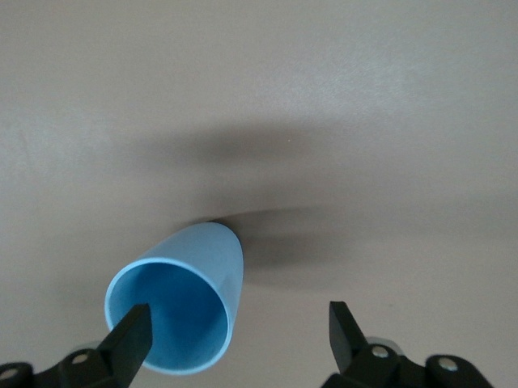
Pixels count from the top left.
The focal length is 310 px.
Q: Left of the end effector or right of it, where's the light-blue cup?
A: Left
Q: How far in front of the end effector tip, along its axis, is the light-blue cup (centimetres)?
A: 10.6 centimeters
